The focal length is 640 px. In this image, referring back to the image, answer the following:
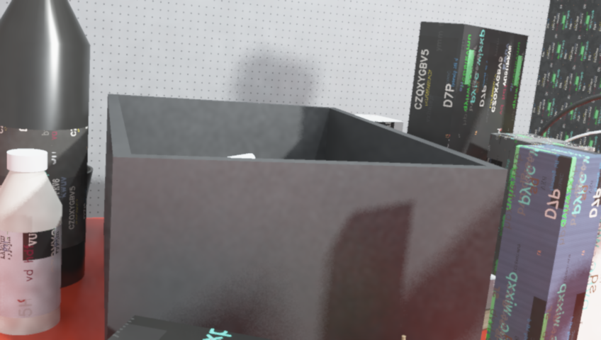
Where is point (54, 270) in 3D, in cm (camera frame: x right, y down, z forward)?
(-20.4, 8.3, 52.7)

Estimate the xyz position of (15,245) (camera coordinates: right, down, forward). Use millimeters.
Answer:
(-225, 60, 501)

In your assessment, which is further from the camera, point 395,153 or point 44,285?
point 395,153

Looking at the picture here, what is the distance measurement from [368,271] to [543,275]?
0.143 meters

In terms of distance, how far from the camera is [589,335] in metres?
0.519

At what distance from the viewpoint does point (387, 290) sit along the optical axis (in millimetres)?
494

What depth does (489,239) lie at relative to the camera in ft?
1.680

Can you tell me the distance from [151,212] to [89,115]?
727mm

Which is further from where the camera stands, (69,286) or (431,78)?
(431,78)

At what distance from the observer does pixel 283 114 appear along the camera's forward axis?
2.768 ft

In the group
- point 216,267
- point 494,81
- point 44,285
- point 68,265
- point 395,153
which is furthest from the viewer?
point 494,81

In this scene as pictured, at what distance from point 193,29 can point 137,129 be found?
389mm

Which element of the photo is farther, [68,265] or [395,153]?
[395,153]

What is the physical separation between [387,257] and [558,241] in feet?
0.483

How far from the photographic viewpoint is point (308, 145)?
2.834 feet

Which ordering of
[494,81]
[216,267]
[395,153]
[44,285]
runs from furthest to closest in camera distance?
[494,81] > [395,153] > [44,285] > [216,267]

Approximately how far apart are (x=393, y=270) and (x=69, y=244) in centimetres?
31.9

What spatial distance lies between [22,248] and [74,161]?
4.77 inches

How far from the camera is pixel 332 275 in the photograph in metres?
0.477

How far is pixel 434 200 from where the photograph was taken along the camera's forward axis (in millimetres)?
489

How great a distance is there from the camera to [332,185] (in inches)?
18.16

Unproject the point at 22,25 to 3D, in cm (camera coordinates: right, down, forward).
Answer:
(-24.5, -12.7, 55.8)

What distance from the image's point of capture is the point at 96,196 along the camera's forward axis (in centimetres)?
112.7
